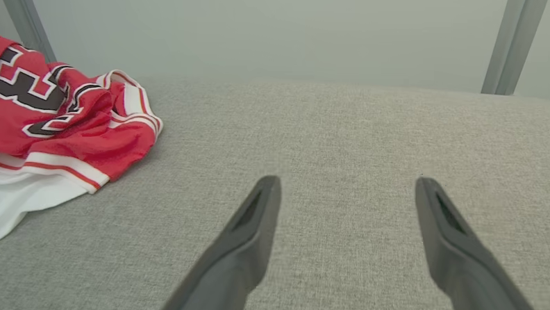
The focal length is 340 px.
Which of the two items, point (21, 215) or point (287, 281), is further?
point (21, 215)

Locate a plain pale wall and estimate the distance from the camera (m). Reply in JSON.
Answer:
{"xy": [306, 0], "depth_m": 0.658}

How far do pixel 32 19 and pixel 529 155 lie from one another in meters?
0.974

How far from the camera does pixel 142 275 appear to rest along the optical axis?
210 millimetres

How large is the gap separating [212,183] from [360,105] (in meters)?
0.183

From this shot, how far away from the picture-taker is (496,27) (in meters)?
0.588

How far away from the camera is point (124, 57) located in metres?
0.831

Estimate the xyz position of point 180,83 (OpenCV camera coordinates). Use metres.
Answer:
(-0.114, -0.088, 0.451)

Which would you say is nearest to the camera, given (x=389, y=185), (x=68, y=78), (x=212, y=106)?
(x=389, y=185)

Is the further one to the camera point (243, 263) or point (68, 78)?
point (68, 78)

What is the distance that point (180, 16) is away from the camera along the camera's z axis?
29.23 inches

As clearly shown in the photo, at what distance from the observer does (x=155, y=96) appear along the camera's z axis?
0.418 meters

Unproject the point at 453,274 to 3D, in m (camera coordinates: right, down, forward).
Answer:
(0.042, 0.028, 0.073)

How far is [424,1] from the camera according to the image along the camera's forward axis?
1.970 ft

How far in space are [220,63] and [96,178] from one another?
545mm

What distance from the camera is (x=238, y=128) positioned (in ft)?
1.090

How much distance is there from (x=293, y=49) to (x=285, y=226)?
56.2cm

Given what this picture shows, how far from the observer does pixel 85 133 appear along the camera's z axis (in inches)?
11.97
